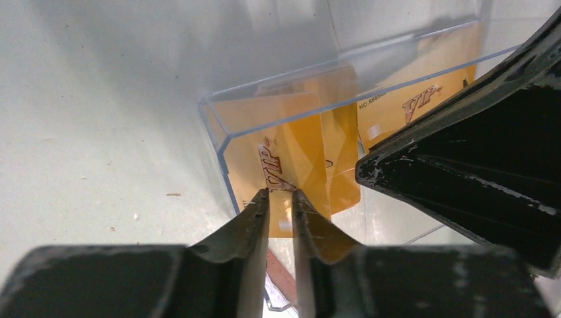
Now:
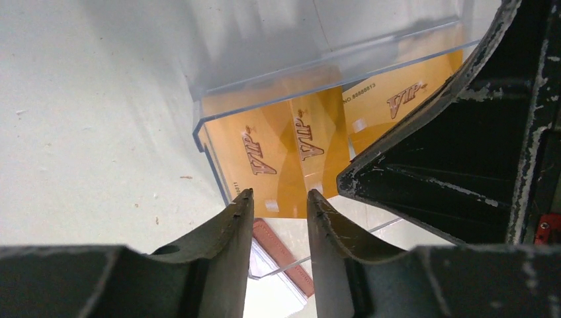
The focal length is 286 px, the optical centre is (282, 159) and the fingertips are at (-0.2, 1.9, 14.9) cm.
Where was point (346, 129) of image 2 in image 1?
[359, 137]
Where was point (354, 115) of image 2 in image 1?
[369, 121]
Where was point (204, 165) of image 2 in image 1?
[196, 180]
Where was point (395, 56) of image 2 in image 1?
[414, 57]
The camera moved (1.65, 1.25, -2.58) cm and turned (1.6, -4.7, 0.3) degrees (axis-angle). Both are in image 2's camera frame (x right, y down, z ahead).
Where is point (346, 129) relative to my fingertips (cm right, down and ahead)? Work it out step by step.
Same point in image 1: (359, 137)
Lens distortion: small
Corrected for the turn = (359, 137) rotated by (-1.6, 4.7, -0.3) degrees = (385, 144)
Shift in x = 385 - 346 = 39 px
Pixels from centre = 385 - 282 = 103 px
Depth = (focal length * move right - pixels from centre * move ahead) / shift = (286 * 1.65 - 103 * (-2.58)) / 39 = (471.9 - (-265.74)) / 39 = 737.64 / 39 = 18.9 cm
Right of the camera = (x - centre x) * depth / focal length = (346 - 282) * 18.9 / 286 = 4.2 cm
Down from the camera = (y - centre y) * depth / focal length = (129 - 159) * 18.9 / 286 = -2.0 cm
From the fingertips = (right, down, depth) - fingertips = (4.2, -2.0, 18.9) - (-0.2, 1.9, 14.9) = (4.4, -3.9, 4.0) cm
Between the fingers? no
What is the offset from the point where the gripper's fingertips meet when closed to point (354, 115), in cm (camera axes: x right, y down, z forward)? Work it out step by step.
Same point in image 1: (369, 121)
Lens distortion: small
Corrected for the turn = (369, 121) rotated by (-1.6, 4.7, -0.3) degrees = (395, 128)
Shift in x = 395 - 354 = 41 px
Pixels from centre = 395 - 282 = 113 px
Depth = (focal length * move right - pixels from centre * move ahead) / shift = (286 * 1.65 - 113 * (-2.58)) / 41 = (471.9 - (-291.54)) / 41 = 763.44 / 41 = 18.6 cm
Right of the camera = (x - centre x) * depth / focal length = (354 - 282) * 18.6 / 286 = 4.7 cm
Down from the camera = (y - centre y) * depth / focal length = (115 - 159) * 18.6 / 286 = -2.9 cm
From the fingertips = (right, down, depth) - fingertips = (4.7, -2.9, 18.6) - (-0.2, 1.9, 14.9) = (4.9, -4.8, 3.7) cm
Between the fingers? no
